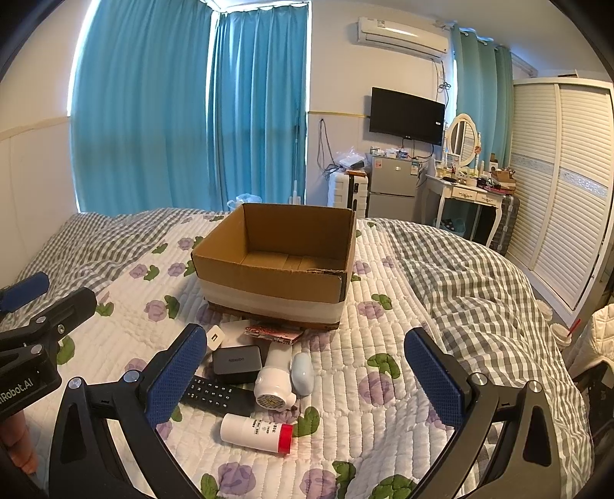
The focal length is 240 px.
- Does the grey checked blanket near [461, 276] or pixel [484, 142] sit farther from the camera? Answer in a sentence. Write "NOT_FOUND" for anything that's not in the picture.
- It's pixel [484, 142].
- Where in the image can you see the black remote? Write "NOT_FOUND" for anything that's not in the picture.
- [217, 394]
- Report the depth value at the red flat packet near [273, 333]. Tell me briefly. Write "NOT_FOUND" for anything that's not in the picture.
- Somewhere near 313 millimetres.
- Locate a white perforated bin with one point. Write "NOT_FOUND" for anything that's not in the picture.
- NOT_FOUND
- Is pixel [462, 298] nearer to the point the photo was taken from than pixel [489, 354]?
- no
- Pixel [284, 435] — depth? Tell me briefly.
- Estimated at 191 millimetres.
